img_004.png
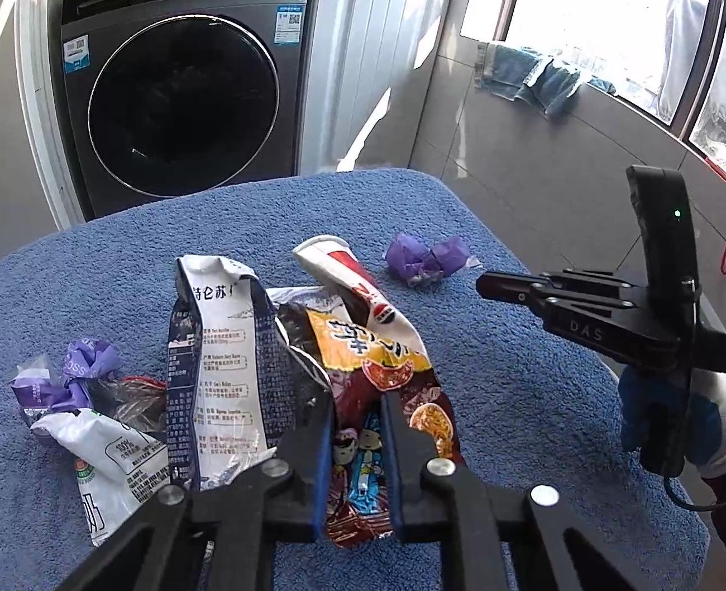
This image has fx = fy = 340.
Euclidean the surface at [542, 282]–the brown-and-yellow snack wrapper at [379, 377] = 14.8 centimeters
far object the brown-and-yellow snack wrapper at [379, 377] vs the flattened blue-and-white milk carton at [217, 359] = the flattened blue-and-white milk carton
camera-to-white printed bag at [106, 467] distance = 11.7 centimeters
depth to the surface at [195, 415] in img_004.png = 13.1 centimeters
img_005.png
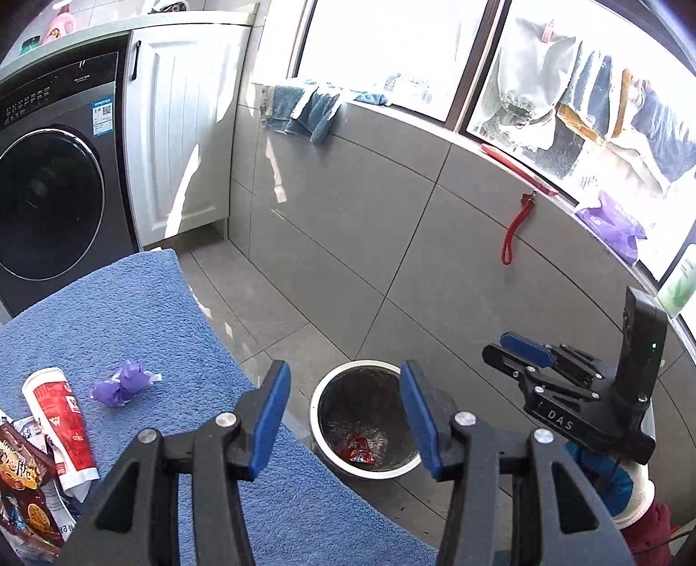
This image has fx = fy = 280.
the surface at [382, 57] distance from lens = 54.9 centimeters
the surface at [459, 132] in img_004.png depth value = 89.4 centimeters
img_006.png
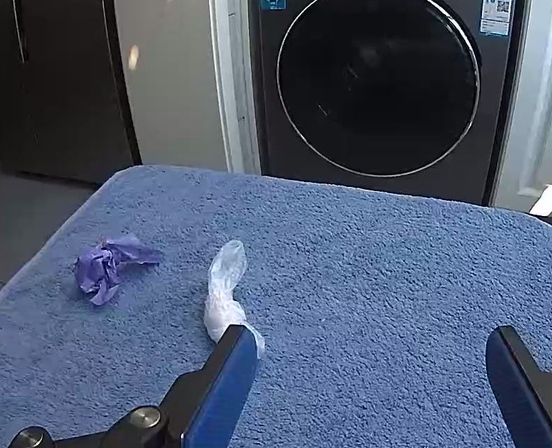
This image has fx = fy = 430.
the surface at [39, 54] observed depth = 127.5 centimeters
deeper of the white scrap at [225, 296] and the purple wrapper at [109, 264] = the purple wrapper
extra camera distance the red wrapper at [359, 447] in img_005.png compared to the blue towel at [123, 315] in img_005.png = 31.4 centimeters
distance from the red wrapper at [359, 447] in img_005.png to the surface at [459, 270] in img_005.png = 45.6 centimeters
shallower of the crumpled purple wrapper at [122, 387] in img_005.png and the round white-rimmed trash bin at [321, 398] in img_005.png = the crumpled purple wrapper
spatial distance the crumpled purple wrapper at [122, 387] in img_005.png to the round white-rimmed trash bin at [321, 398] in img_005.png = 35.3 centimeters
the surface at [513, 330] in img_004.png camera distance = 27.2 centimeters
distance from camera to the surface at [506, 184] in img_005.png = 37.8 centimeters
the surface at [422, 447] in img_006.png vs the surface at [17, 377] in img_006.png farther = the surface at [17, 377] in img_006.png
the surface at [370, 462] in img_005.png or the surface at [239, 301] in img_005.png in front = the surface at [370, 462] in img_005.png
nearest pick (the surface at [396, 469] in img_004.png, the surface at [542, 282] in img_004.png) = the surface at [396, 469] in img_004.png
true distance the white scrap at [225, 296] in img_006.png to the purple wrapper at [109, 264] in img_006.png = 13.9 centimeters
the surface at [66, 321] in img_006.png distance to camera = 37.8 centimeters
